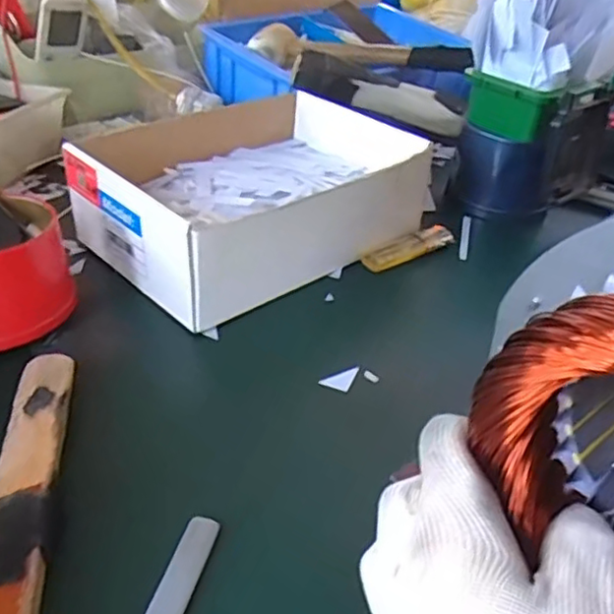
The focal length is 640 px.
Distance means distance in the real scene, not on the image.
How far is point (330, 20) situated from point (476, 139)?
1.074 ft

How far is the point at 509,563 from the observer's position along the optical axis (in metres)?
0.179

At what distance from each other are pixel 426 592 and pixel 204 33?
0.693 meters

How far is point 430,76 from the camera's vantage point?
26.82 inches

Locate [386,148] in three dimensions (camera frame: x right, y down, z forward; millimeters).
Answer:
(69, -138, 553)

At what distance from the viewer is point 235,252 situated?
0.412 meters

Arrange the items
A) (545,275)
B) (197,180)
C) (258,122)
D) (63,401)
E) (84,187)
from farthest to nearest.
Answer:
(258,122) > (197,180) > (84,187) > (63,401) > (545,275)

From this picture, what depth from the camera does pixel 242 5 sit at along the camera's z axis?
83.9cm

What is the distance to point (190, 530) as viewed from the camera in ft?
0.982

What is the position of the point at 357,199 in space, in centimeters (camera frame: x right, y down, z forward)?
(3.8, -8.0, 47.1)

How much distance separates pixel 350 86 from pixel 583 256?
17.89 inches

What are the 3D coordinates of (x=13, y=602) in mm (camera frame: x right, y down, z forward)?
(-115, 116, 249)

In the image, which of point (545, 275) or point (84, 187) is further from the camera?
point (84, 187)

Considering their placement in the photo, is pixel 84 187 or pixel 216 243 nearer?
pixel 216 243

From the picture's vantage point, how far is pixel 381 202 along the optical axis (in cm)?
49.6

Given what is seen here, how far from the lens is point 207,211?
47.2 centimetres

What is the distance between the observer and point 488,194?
1.948 ft

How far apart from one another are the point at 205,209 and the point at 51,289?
126 millimetres

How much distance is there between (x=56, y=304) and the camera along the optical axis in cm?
41.8

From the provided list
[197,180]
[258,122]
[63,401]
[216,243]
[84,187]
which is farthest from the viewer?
[258,122]

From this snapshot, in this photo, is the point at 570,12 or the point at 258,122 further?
the point at 258,122

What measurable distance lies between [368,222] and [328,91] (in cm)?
17.3

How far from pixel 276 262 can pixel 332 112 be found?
0.673 feet
